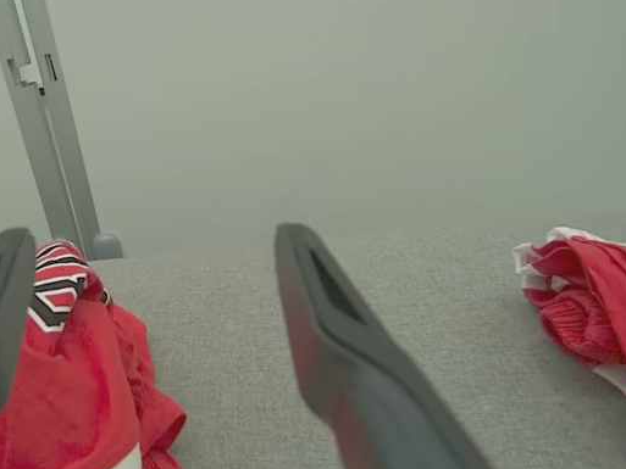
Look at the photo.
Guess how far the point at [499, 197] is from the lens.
about 87.6cm
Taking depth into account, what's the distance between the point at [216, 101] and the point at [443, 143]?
about 28.9cm
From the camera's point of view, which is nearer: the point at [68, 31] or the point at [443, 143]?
the point at [68, 31]
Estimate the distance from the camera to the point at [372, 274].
about 45.4cm
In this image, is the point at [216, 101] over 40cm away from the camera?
yes
